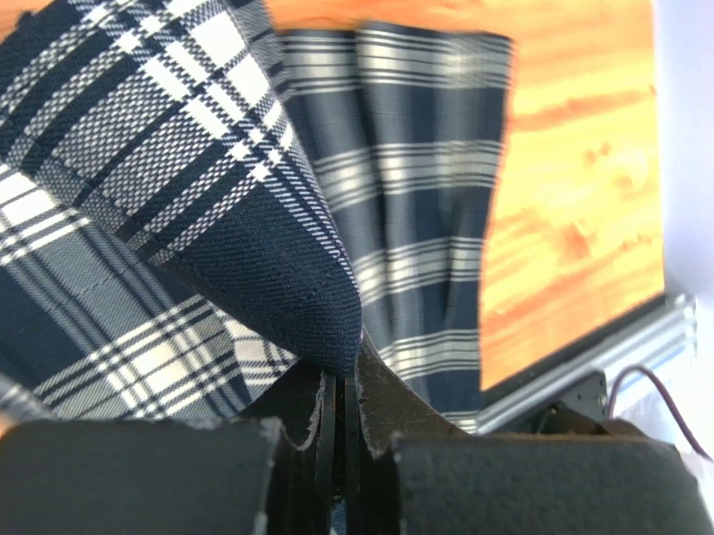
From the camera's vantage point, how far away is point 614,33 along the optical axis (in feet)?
1.72

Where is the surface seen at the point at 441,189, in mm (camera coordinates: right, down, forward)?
(76, -71, 438)

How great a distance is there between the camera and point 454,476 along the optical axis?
0.03m

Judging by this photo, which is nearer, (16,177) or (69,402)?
(16,177)

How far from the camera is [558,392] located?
21.74 inches

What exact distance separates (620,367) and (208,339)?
20.42 inches

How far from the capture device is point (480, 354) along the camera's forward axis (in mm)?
490

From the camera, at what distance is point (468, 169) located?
0.45 meters

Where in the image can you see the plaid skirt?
(140, 168)

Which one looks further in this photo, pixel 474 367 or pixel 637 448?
pixel 474 367

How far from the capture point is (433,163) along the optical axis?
0.43 m

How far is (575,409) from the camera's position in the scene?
56.3 centimetres

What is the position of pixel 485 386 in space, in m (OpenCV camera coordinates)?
(0.132, 0.123, 0.500)

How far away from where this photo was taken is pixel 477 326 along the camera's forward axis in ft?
1.58

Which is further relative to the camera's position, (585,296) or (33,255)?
(585,296)

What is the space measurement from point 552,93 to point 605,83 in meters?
0.09

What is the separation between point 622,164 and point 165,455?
632 millimetres

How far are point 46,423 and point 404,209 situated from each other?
40.0 centimetres
